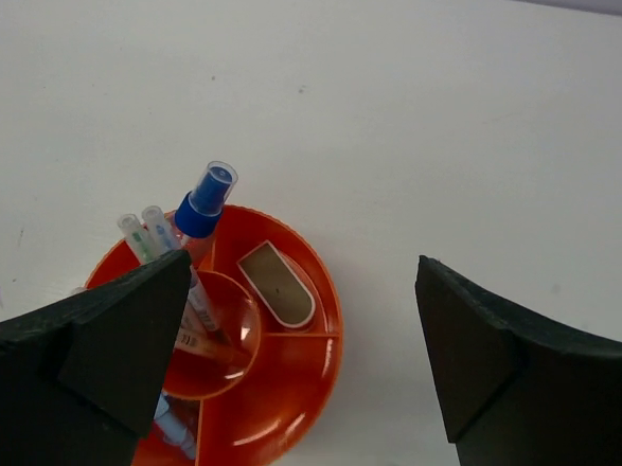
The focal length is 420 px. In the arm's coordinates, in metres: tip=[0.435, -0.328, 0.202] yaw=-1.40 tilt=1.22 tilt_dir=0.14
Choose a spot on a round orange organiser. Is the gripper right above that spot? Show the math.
Round orange organiser: pixel (259, 407)
Spot straight below the gripper: (289, 304)
Offset right in the picture ≈ -0.015 m
Offset up in the picture ≈ -0.058 m
Picture right, in the arm's axes = (cos(yaw), sin(yaw)) = (cos(-1.40), sin(-1.40)) = (0.170, -0.985)
Picture up, in the arm's axes = (-sin(yaw), cos(yaw)) = (0.985, 0.170)
Move = offset right × picture right + offset up × picture up = -0.015 × (0.170, -0.985) + (-0.058) × (0.985, 0.170) = (-0.060, 0.005) m
Target = tip + move = (0.435, -0.328) + (-0.060, 0.005) = (0.375, -0.323) m
Length of the move = √((-0.060)² + 0.005²) = 0.060 m
Lined up (within 0.02 m)? 0.060 ≥ 0.02, so no
